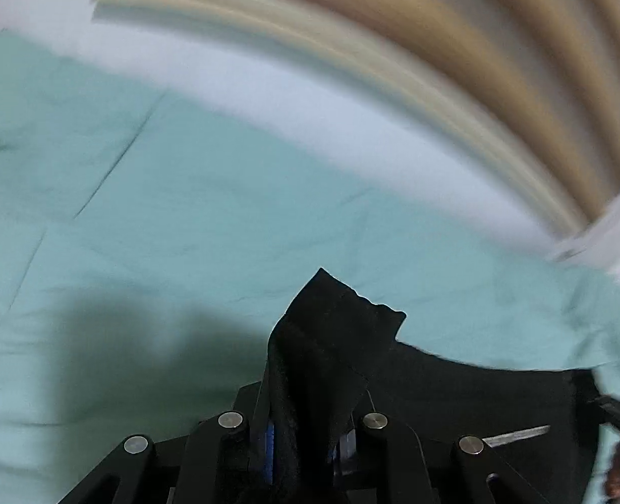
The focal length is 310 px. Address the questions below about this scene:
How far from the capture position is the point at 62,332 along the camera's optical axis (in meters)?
0.212

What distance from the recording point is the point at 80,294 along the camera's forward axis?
243 millimetres

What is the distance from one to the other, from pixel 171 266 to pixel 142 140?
23.9 centimetres

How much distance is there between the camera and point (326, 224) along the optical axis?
47.1cm

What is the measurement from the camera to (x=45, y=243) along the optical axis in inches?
9.90

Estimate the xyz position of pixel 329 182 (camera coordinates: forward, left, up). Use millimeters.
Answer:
(533, -34, 121)

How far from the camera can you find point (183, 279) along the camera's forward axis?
0.318 meters

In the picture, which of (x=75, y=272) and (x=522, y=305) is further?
(x=522, y=305)

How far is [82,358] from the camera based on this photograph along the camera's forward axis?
0.684 ft

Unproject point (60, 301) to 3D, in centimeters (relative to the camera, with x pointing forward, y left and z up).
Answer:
(22.6, 23.9, -4.3)

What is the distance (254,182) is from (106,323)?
0.297 meters

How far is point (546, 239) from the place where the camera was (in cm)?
85.1

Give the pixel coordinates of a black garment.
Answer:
(464,403)

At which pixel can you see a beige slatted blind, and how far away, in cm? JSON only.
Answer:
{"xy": [413, 35], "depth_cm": 42.3}

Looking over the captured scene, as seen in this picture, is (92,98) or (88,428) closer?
(88,428)

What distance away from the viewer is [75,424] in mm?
170

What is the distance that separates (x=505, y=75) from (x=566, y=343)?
65.7cm

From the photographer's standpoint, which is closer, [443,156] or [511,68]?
[511,68]

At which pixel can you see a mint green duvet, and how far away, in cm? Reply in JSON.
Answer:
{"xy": [111, 246], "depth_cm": 29.4}

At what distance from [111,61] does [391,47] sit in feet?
1.718
